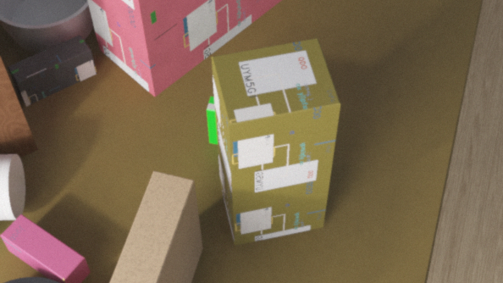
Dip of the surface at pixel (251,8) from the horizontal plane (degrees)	90°
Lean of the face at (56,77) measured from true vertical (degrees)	0°
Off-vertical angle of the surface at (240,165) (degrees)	0°
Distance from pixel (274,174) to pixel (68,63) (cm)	24.9 cm
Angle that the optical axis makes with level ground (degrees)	57°
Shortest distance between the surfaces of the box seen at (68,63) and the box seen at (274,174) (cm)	16.8 cm
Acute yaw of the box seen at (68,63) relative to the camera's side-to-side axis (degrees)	32°
